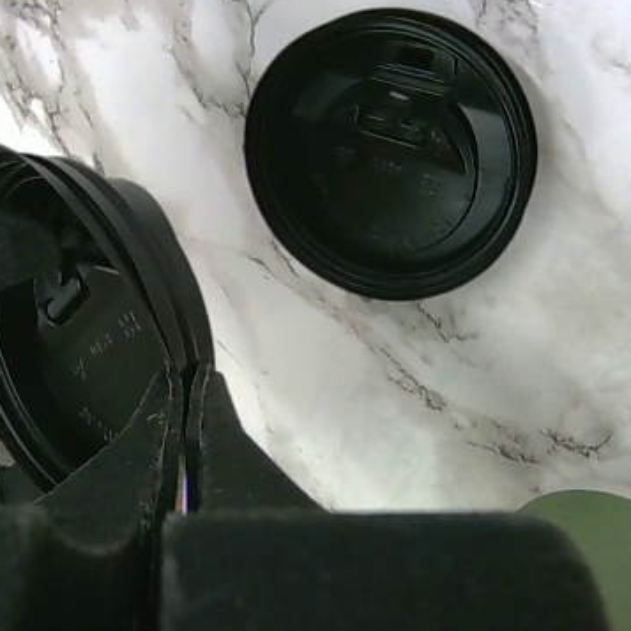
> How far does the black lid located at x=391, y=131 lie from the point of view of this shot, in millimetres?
about 223 mm
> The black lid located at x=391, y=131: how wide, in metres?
about 0.091 m
